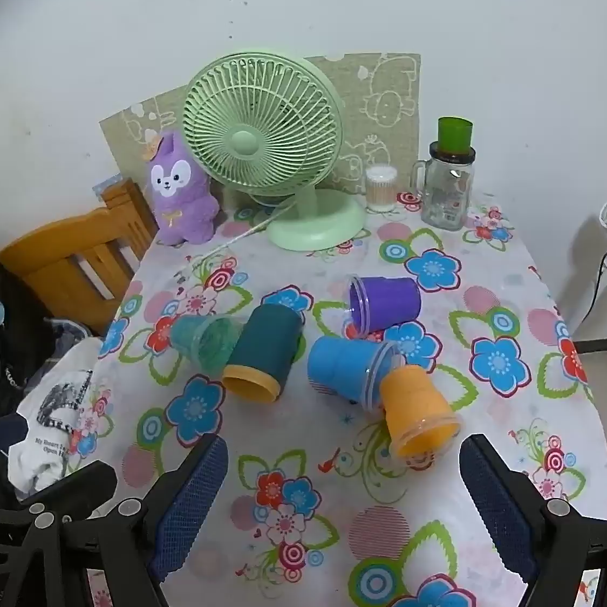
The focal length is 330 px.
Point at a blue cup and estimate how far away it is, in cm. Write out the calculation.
Location: (349, 368)
Opposite edges: (311, 347), (383, 378)
Size in the image = √((383 − 311)² + (378 − 347)²) = 78 px
True size ≈ 8.0 cm
Distance = focal length × true size ÷ size in the image = 330 × 8.0 ÷ 78 = 33.8 cm
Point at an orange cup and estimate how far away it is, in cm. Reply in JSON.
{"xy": [421, 419], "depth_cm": 27.4}
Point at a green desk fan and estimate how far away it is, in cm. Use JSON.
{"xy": [263, 117], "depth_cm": 29.1}
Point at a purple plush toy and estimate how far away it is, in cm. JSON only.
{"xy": [184, 205], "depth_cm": 49.8}
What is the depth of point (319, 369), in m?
0.340
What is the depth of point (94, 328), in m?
0.841
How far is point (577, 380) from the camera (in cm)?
34.4
